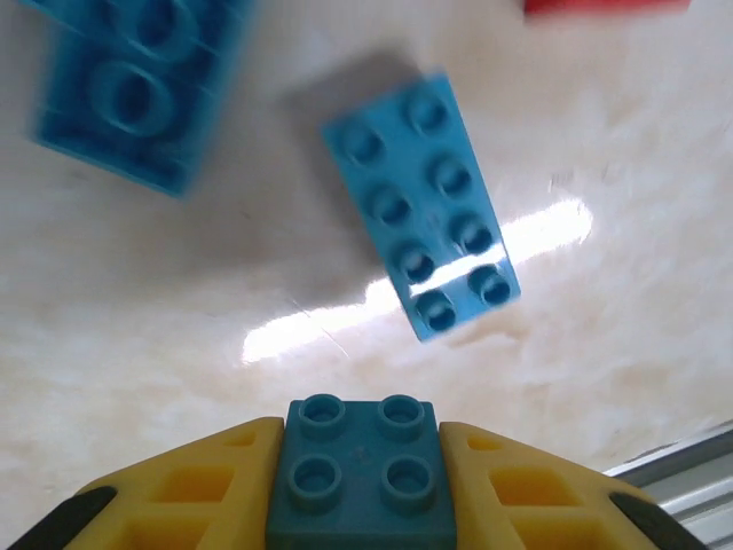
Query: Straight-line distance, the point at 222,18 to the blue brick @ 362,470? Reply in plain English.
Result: The distance separating the point at 222,18 and the blue brick @ 362,470 is roughly 3.6 in.
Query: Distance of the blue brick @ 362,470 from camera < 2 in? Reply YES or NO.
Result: NO.
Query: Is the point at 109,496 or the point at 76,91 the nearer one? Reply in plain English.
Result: Measured from the camera, the closer of the point at 109,496 and the point at 76,91 is the point at 109,496.
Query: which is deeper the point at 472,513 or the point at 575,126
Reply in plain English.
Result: In terms of distance to the camera, between the point at 472,513 and the point at 575,126 the larger belongs to the point at 575,126.
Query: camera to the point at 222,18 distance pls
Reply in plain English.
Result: From the viewpoint of this photo, the point at 222,18 is 3.5 in away.
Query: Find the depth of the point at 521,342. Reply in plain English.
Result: The image puts the point at 521,342 at a depth of 6.1 in.
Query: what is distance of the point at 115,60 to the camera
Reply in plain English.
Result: The point at 115,60 appears at a camera distance of 3.6 in.
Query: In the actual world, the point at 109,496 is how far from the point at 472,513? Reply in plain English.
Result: The actual distance between the point at 109,496 and the point at 472,513 is close to 2.0 in.
